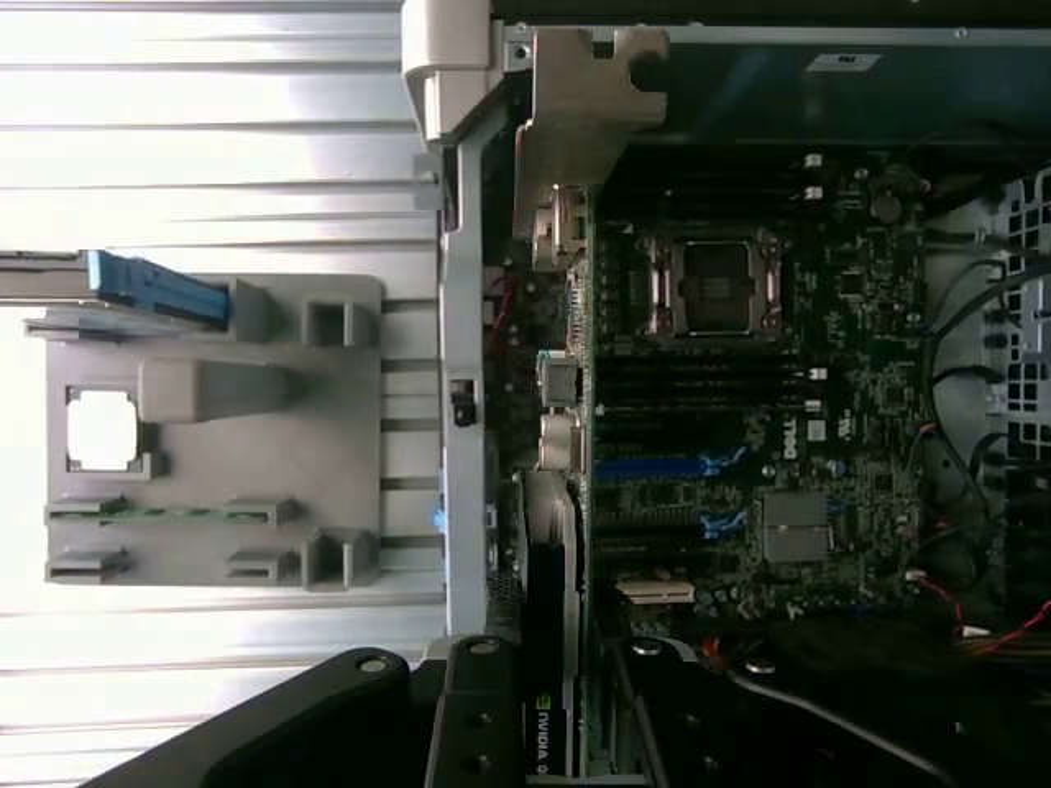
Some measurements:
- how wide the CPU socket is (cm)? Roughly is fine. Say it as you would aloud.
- nine centimetres
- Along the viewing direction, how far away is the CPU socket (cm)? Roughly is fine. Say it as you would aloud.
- forty-two centimetres
